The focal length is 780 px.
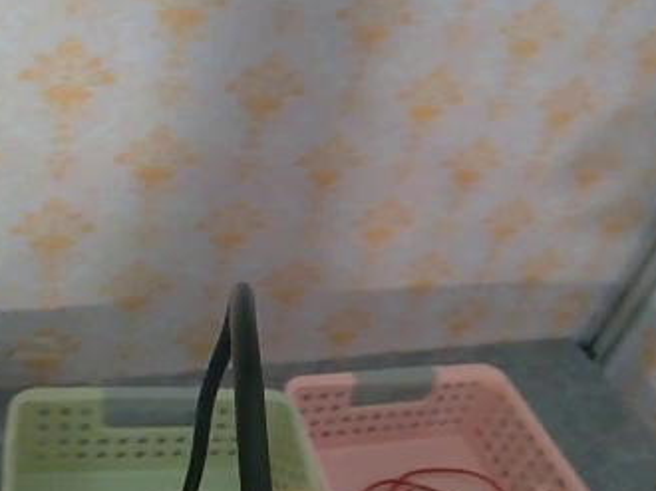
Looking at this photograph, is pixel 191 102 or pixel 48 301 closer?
pixel 191 102

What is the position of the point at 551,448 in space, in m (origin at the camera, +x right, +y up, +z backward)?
(0.180, -0.164, -0.647)

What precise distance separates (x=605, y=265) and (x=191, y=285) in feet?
1.55

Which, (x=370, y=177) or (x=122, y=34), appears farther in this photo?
(x=370, y=177)

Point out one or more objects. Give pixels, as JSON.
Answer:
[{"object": "thin black cable", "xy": [249, 430]}]

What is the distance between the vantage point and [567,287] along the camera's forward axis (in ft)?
2.87

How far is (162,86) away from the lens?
1.746 feet

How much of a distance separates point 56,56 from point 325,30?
0.613 ft

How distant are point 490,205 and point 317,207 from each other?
18.0 cm

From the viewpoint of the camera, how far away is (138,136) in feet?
1.80

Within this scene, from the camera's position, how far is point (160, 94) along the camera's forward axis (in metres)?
0.54

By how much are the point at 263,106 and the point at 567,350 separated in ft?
1.65

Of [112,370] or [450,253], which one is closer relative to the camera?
[112,370]

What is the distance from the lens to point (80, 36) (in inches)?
19.21

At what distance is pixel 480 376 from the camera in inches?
27.43

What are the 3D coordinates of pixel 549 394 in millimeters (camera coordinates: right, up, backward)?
(228, -154, -829)

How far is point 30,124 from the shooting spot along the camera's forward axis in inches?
20.07

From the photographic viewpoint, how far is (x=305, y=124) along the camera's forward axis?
1.972 feet
